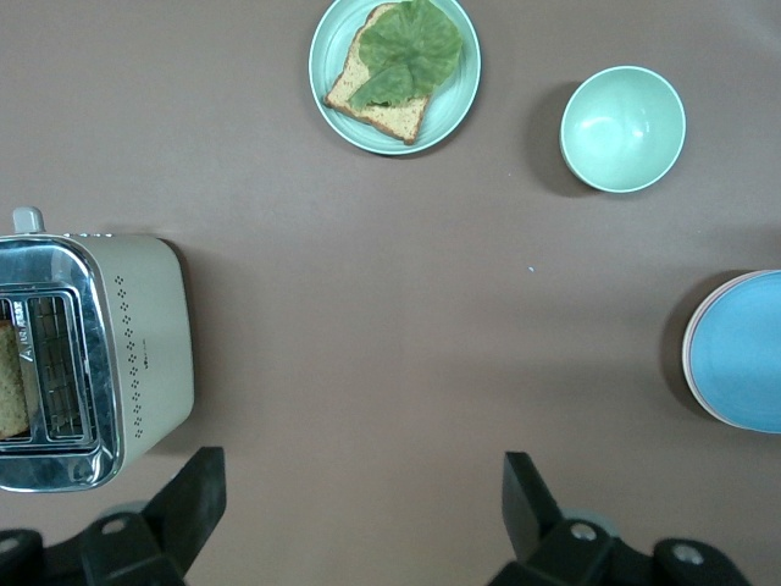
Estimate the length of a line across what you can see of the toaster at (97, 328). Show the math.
True size: about 25.0 cm
Edge pixels: (97, 235), (97, 486)
Apparent size = 486 - 235 = 251 px
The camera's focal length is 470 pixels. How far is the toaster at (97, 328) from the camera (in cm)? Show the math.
Depth = focal length * true size / apparent size = 470 * 25.0 / 251 = 46.8 cm
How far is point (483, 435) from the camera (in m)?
0.616
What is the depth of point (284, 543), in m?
0.646
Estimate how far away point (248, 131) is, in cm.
57.8
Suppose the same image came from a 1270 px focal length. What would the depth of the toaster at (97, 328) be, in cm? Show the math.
Depth = focal length * true size / apparent size = 1270 * 25.0 / 251 = 126.5 cm
